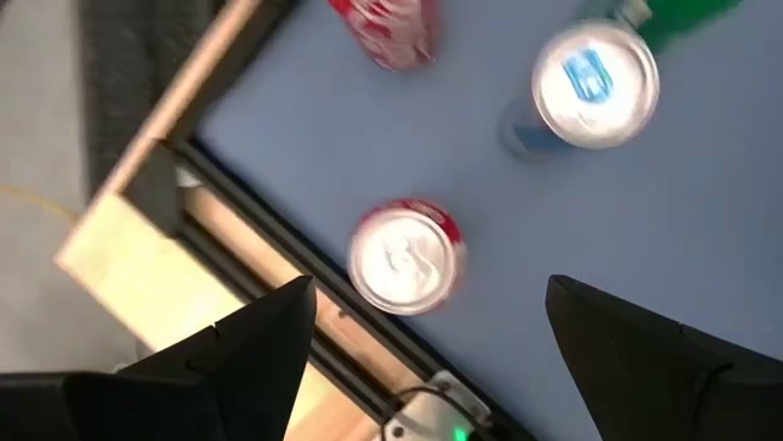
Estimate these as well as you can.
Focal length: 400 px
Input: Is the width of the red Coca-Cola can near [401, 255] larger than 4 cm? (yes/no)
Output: Yes
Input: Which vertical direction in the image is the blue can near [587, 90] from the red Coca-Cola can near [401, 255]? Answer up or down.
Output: Up
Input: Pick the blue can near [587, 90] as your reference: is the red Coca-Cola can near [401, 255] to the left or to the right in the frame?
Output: Left
